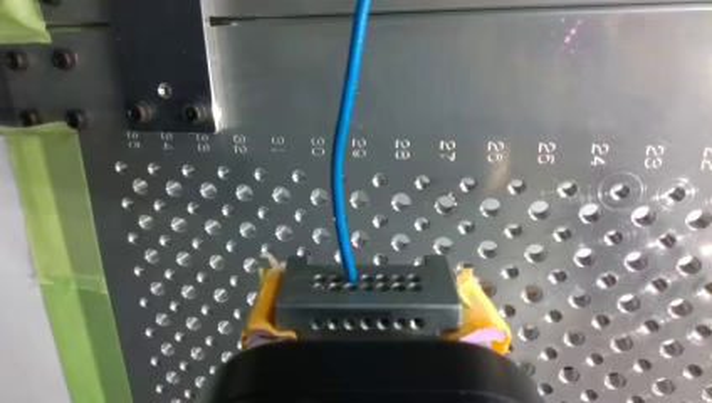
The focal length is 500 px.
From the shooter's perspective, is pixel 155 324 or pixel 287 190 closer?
pixel 287 190

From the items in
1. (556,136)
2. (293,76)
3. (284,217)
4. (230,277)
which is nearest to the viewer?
(556,136)

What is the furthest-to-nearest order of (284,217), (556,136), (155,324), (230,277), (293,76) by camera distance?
(155,324) → (230,277) → (284,217) → (293,76) → (556,136)

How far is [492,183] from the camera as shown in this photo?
219 mm

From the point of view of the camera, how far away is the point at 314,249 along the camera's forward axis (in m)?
0.253

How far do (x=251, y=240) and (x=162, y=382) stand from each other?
122 millimetres

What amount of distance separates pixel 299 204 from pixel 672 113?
0.528 feet

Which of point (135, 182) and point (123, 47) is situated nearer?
point (123, 47)

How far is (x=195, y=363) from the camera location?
0.300 m

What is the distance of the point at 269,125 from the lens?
237 mm

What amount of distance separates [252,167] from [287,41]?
62mm

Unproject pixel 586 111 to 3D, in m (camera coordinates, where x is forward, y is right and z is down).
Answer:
(0.200, 0.090, -0.041)

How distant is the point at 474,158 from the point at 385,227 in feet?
0.172

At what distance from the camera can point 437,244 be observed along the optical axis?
0.772ft

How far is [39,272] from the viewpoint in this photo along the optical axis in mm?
308

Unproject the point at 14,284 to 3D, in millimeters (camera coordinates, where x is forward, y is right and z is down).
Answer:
(319, -216, 43)

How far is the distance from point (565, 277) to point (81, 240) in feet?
0.852

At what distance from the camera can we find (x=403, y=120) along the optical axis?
22.0cm

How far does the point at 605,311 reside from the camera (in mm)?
225

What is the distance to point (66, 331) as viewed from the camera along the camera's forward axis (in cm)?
32.0

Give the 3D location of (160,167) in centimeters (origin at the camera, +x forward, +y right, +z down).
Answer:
(26.1, -10.2, -2.5)

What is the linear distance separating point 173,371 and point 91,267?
7.9 cm

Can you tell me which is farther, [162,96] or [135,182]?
[135,182]
